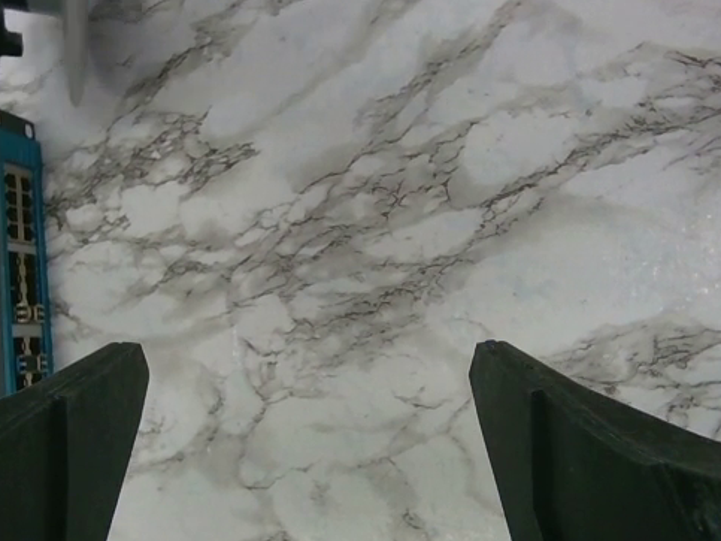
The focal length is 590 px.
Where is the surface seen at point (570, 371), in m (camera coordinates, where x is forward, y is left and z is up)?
(0.330, -0.117, -0.056)

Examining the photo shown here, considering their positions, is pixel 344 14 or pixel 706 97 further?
pixel 344 14

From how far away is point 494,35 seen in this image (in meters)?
0.36

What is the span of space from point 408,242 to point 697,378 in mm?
173

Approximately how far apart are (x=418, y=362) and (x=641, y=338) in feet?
0.41

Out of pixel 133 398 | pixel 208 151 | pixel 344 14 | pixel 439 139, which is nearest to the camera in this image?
pixel 133 398

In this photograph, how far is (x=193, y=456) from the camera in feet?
1.34

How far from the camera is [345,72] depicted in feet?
1.30

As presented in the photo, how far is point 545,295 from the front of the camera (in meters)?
0.34

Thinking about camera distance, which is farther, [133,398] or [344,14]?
[344,14]

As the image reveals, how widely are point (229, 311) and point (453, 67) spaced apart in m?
0.22

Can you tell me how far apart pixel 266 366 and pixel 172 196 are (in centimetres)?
15.0

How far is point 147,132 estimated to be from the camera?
451mm

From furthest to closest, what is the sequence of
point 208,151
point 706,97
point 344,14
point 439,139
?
point 208,151
point 344,14
point 439,139
point 706,97

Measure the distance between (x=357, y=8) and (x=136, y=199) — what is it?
0.22 m

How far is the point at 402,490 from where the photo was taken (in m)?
0.35

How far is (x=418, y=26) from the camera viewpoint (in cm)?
38.1

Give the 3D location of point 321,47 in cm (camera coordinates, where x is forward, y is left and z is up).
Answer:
(40.5, 2.7, 15.4)

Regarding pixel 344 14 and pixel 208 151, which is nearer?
pixel 344 14

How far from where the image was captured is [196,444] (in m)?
0.41

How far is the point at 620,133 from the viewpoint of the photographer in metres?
0.33

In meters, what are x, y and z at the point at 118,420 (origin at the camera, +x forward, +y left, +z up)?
(0.128, 0.054, -0.034)

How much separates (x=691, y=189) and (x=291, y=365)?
25.6 centimetres
